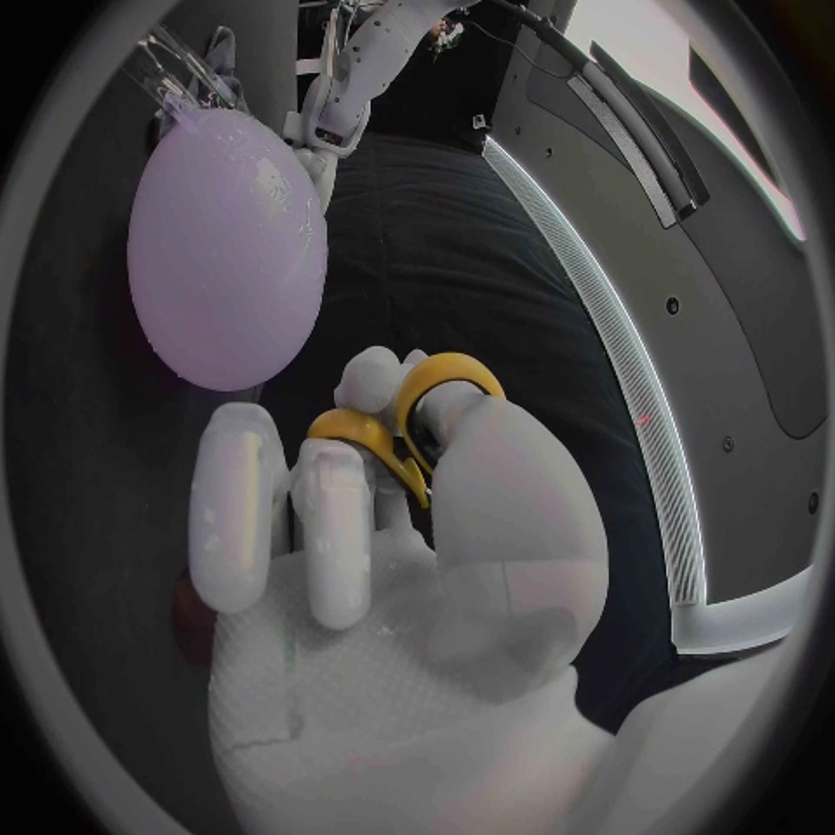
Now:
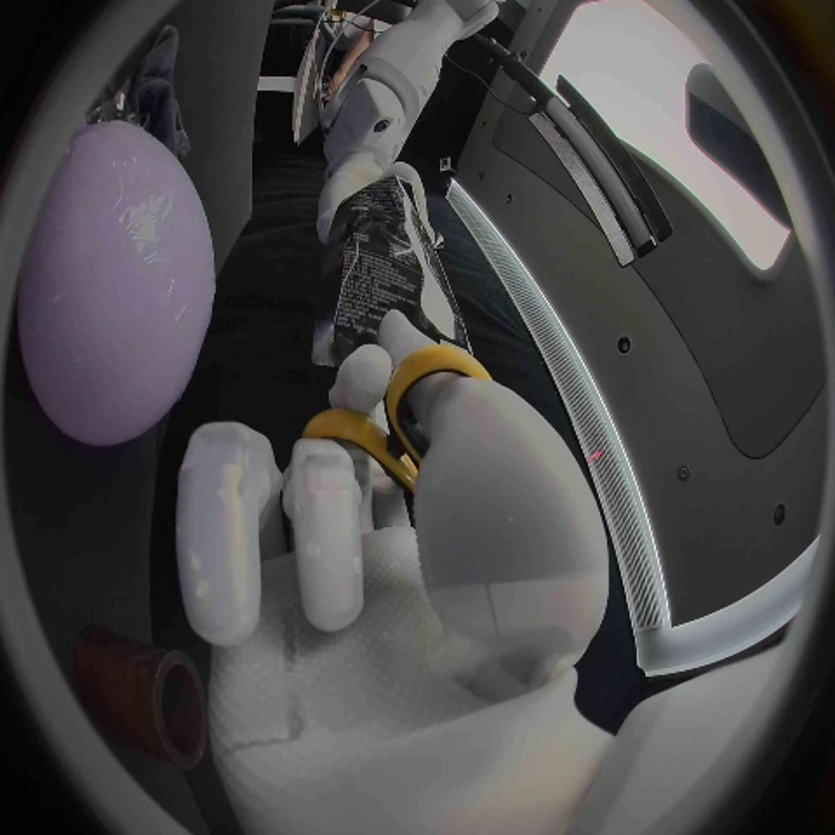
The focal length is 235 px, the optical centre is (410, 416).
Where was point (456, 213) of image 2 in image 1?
[493, 169]
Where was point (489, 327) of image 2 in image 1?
[536, 286]
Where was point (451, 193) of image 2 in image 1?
[487, 150]
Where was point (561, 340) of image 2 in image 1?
[608, 299]
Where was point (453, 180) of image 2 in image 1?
[487, 136]
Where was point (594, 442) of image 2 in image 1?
[641, 406]
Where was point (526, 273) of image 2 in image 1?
[571, 230]
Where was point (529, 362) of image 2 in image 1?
[577, 321]
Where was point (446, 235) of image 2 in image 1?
[482, 193]
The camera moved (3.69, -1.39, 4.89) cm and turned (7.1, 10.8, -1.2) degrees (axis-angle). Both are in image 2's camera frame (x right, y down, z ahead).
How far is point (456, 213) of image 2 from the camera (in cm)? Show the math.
In image 1: (493, 169)
Lens distortion: too large to triangulate
Depth by eye ~ 219.4 cm
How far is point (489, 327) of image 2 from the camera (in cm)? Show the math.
In image 1: (536, 286)
Lens distortion: too large to triangulate
Depth by eye ~ 129.6 cm
